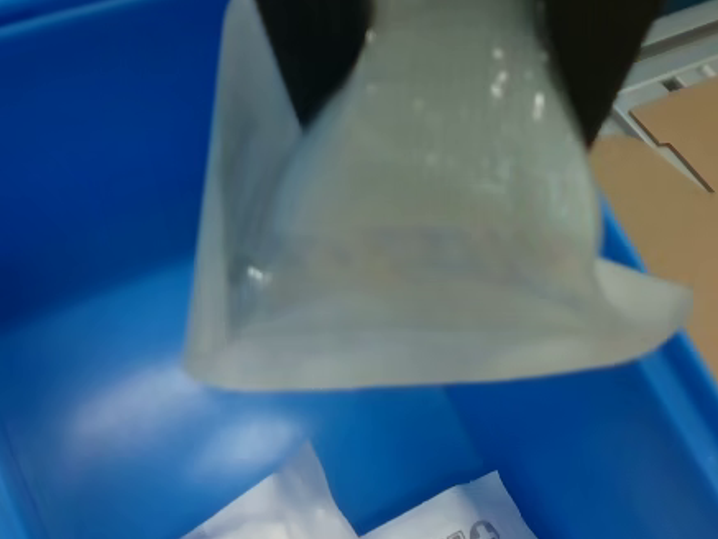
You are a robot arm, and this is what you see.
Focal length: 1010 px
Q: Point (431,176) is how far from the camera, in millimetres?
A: About 106 millimetres
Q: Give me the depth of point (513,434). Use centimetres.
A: About 30.4 centimetres
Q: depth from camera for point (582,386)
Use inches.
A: About 10.1 inches
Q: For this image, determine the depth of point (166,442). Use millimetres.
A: About 317 millimetres
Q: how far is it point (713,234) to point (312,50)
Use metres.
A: About 0.352 metres
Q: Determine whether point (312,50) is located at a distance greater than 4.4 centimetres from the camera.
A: Yep
